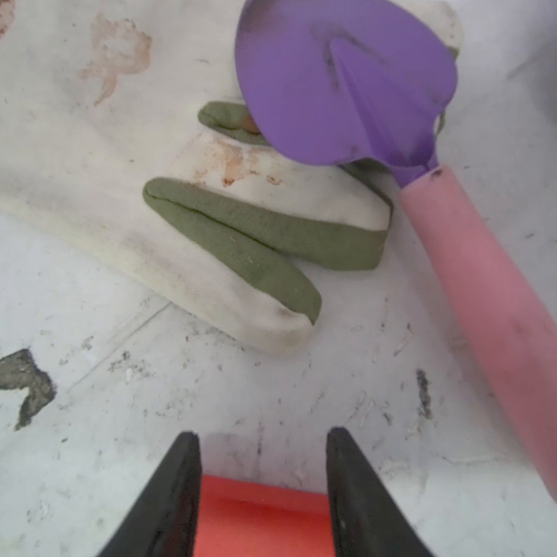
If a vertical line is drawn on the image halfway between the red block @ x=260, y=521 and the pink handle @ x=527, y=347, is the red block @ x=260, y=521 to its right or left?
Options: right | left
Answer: left
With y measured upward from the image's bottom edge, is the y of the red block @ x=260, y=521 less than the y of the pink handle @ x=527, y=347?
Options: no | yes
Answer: yes
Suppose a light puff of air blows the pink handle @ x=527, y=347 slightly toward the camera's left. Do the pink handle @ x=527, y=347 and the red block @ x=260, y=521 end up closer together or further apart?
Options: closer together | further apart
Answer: closer together
